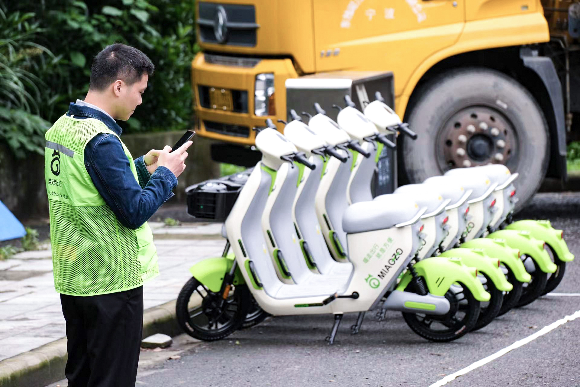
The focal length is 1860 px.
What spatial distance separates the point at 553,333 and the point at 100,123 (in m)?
4.88

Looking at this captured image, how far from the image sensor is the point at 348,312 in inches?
416

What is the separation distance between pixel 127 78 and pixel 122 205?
46 cm

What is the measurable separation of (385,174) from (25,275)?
3.10 m

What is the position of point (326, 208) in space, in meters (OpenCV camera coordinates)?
(0.24, 0.10, 12.26)

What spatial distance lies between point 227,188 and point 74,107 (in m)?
4.56

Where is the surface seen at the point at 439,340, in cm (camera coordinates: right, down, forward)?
(84, 82, 1041)

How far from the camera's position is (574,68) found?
57.5 feet

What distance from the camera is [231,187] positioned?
11.1 metres

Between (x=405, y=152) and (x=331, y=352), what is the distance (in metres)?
6.55

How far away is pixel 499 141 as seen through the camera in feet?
53.9

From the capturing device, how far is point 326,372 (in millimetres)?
9594

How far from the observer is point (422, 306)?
401 inches

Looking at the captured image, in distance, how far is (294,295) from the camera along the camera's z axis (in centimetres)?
1080

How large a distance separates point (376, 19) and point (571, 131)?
3.59 metres

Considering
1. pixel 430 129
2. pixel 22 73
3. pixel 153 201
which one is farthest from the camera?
pixel 22 73

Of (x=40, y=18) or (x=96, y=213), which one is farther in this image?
(x=40, y=18)

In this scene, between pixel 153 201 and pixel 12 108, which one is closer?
pixel 153 201

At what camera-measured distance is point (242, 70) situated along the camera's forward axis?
54.4 feet

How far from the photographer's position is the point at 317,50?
1610 centimetres

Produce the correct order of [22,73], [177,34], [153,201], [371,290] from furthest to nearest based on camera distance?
[177,34] > [22,73] > [371,290] > [153,201]

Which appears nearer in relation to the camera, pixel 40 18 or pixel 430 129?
pixel 430 129

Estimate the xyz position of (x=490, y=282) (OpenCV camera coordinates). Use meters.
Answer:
(1.13, 0.50, 10.45)
